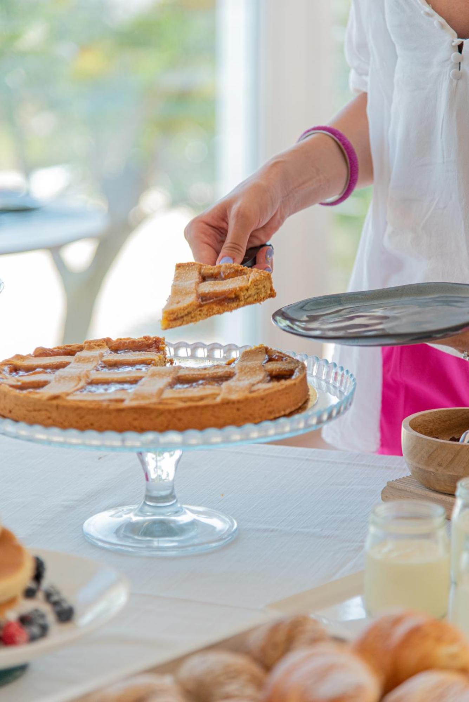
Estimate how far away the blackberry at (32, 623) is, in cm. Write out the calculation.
Edge pixels: (30, 610), (42, 638)
True size ≈ 2.2 cm
Size in pixels = sqrt((42 - 30)^2 + (638 - 610)^2) = 30 px
Focal length ≈ 1930 px
Distance from the camera = focal length * true size / size in pixels = 1930 * 2.2 / 30 = 141.5 cm
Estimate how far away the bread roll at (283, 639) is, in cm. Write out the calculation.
Edge pixels: (250, 655), (317, 620)
True size ≈ 5.5 cm
Size in pixels = sqrt((317 - 250)^2 + (655 - 620)^2) = 76 px
Distance from the camera = focal length * true size / size in pixels = 1930 * 5.5 / 76 = 139.7 cm
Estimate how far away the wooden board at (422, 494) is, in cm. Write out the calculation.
Edge pixels: (384, 486), (454, 505)
True size ≈ 6.4 cm
Size in pixels = sqrt((454 - 384)^2 + (505 - 486)^2) = 73 px
Distance from the camera = focal length * true size / size in pixels = 1930 * 6.4 / 73 = 169.2 cm
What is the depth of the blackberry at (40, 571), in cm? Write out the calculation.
Edge pixels: (40, 557), (38, 586)
True size ≈ 2.2 cm
Size in pixels = sqrt((40 - 38)^2 + (586 - 557)^2) = 29 px
Distance from the camera = focal length * true size / size in pixels = 1930 * 2.2 / 29 = 146.4 cm
